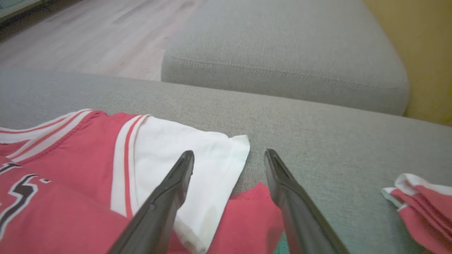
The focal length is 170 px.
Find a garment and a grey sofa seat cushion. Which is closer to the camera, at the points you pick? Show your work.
Garment: pixel (106, 155), depth ≈ 16.2 cm
Grey sofa seat cushion: pixel (302, 49), depth ≈ 34.7 cm
Comparison: 16.2 < 34.7
Closer to the camera: garment
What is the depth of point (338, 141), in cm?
18.5
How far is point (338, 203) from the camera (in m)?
0.142
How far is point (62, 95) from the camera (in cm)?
25.5
